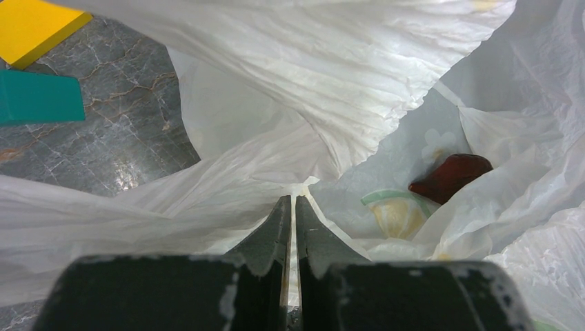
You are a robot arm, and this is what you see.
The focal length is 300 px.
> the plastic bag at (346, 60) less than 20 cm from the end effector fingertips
Yes
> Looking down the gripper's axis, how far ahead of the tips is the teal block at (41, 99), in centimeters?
Approx. 5.1 cm
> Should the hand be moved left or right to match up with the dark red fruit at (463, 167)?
Right
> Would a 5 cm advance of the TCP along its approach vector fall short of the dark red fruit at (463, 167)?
Yes
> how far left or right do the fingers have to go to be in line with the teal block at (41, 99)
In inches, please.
5.4 in to the left
